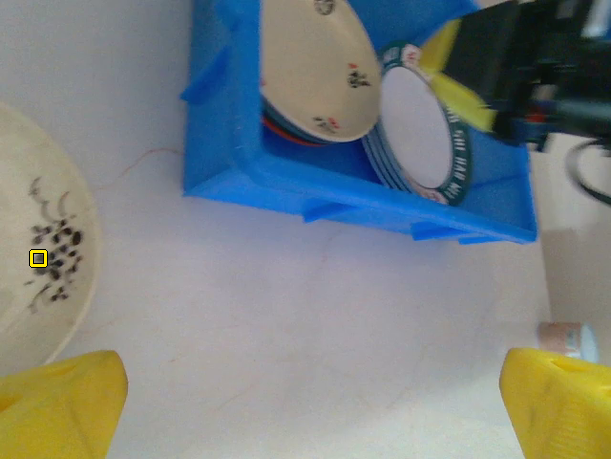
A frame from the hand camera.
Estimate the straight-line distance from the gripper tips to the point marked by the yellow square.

About 0.162 m

